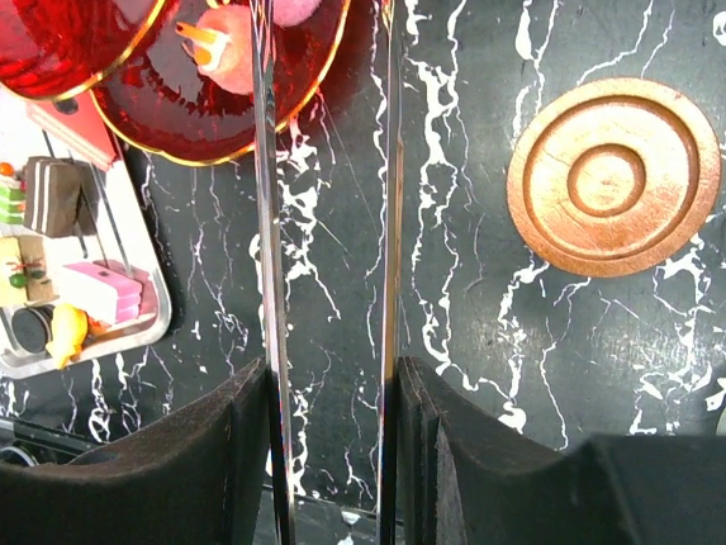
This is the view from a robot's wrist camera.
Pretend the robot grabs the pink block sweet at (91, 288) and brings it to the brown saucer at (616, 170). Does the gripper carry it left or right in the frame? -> right
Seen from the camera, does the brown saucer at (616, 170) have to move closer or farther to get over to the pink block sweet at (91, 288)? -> farther
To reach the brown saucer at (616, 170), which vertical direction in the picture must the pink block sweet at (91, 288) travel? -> up
